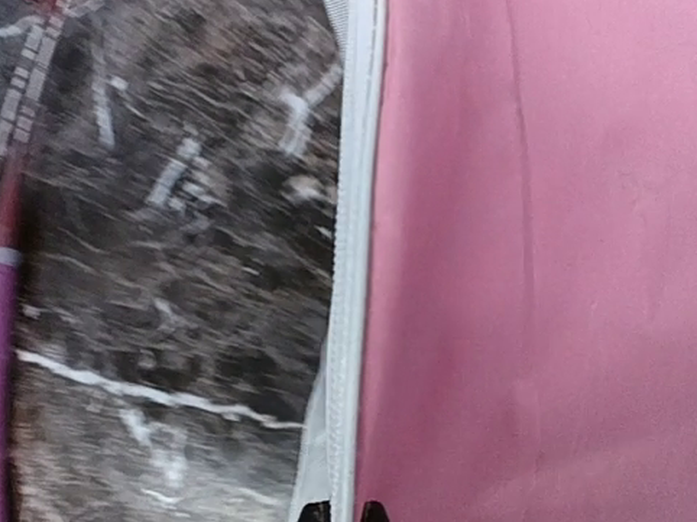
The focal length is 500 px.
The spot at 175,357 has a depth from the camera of 21cm.
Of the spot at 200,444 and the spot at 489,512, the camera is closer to the spot at 489,512.
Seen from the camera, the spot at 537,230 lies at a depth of 18cm.
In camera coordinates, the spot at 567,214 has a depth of 18cm.
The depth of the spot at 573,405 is 16cm.
